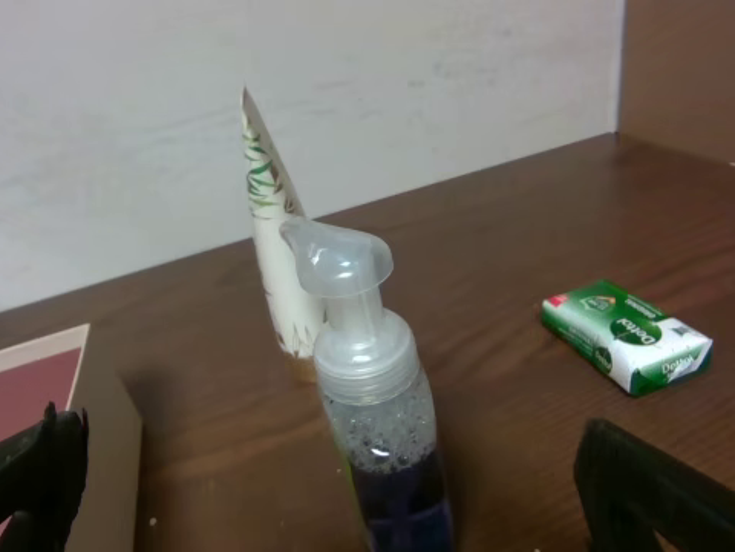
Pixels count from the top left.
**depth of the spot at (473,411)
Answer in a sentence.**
The distance from the camera to the spot at (473,411) is 0.322 m.

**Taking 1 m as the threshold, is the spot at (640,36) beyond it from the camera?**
no

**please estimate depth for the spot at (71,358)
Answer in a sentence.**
The spot at (71,358) is at a depth of 0.304 m.

